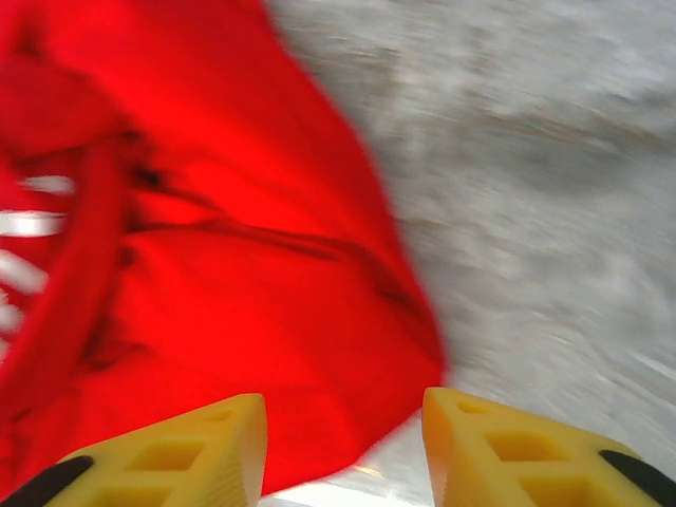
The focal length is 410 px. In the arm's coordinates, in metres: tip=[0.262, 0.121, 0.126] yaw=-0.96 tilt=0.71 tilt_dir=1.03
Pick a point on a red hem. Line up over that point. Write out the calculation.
Red hem: at (210, 286)
Where the gripper would land: (413, 372)
Offset right in the picture ~ -0.086 m
Offset up in the picture ~ 0.039 m
Picture right, in the arm's axes = (cos(yaw), sin(yaw)) = (cos(-0.96), sin(-0.96)) = (0.574, -0.819)
Picture up, in the arm's axes = (-sin(yaw), cos(yaw)) = (0.819, 0.574)
Move = offset right * picture right + offset up * picture up = -0.086 * (0.574, -0.819) + 0.039 * (0.819, 0.574) = (-0.017, 0.093) m
Target = tip + move = (0.262, 0.121) + (-0.017, 0.093) = (0.245, 0.214) m
Length of the move = sqrt((-0.017)**2 + 0.093**2) = 0.095 m
Lined up already (within 0.02 m)? 0.095 >= 0.02, so no
